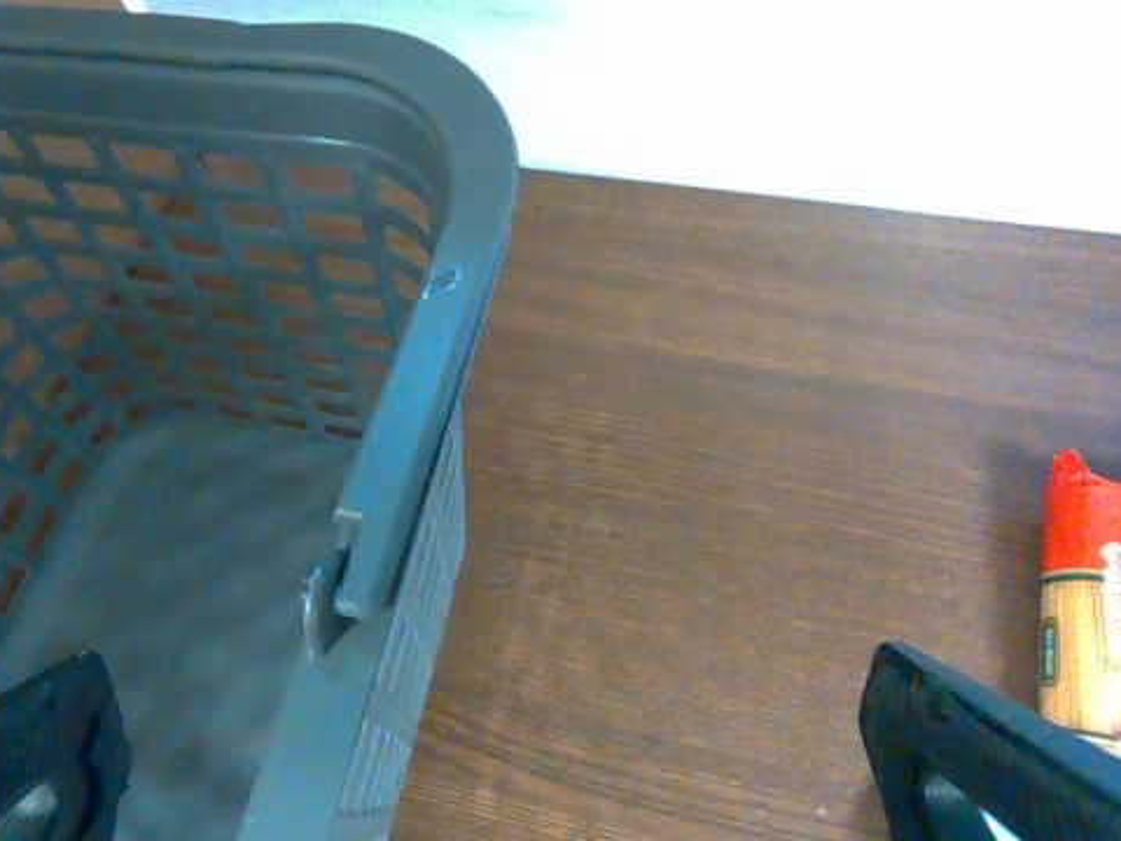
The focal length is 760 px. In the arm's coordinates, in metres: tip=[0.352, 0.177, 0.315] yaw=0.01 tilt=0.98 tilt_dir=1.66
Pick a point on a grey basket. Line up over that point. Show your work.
Grey basket: pixel (127, 232)
Going straight down, the gripper lands at: (562, 810)
Error right in the image: about -0.191 m
Error up in the image: about 0.230 m
Image right, in the arm's axes = (cos(yaw), sin(yaw)) = (cos(0.01), sin(0.01)) = (1.000, 0.010)
Image up, in the arm's axes = (-sin(yaw), cos(yaw)) = (-0.010, 1.000)
Move = error right * image right + error up * image up = -0.191 * (1.000, 0.010) + 0.230 * (-0.010, 1.000) = (-0.193, 0.228) m
Goal = tip + move = (0.352, 0.177) + (-0.193, 0.228) = (0.159, 0.405) m
Length of the move = sqrt((-0.193)^2 + 0.228^2) = 0.299 m
Already lined up (within 0.02 m)? 0.299 >= 0.02, so no
